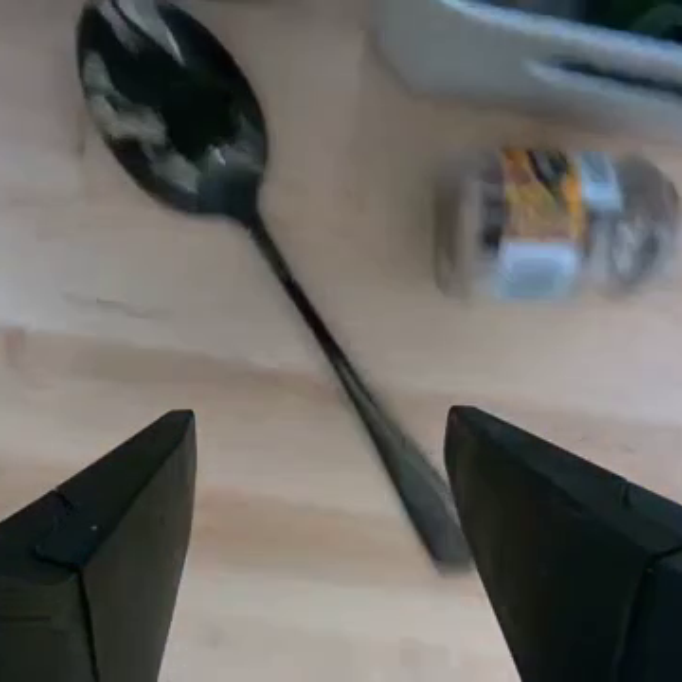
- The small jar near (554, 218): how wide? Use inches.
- 1.5 in
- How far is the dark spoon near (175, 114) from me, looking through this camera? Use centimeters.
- 16.9 cm
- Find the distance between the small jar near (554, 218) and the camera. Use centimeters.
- 15.0 cm
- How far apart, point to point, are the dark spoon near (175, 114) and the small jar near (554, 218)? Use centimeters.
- 10.3 cm
